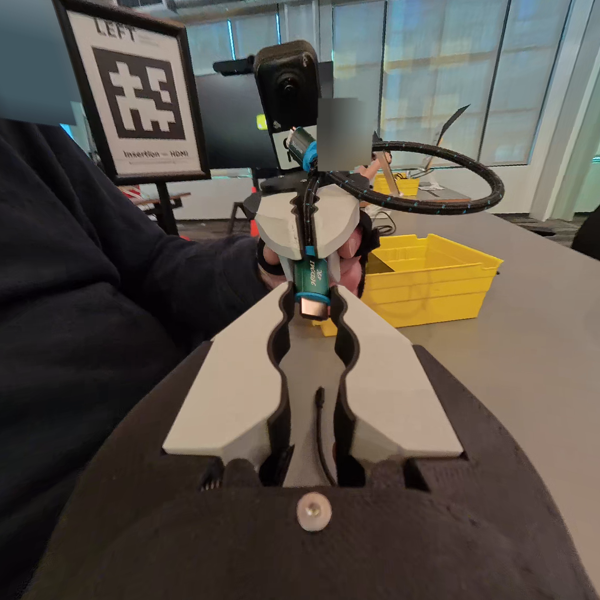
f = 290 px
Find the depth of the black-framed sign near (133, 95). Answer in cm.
~65.7 centimetres
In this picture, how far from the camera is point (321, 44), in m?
~4.095 metres
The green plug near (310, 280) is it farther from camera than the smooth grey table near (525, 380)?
no
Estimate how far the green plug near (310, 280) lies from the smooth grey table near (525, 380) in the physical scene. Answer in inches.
~13.7 inches
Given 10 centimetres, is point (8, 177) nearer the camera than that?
no
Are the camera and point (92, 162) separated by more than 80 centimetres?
no
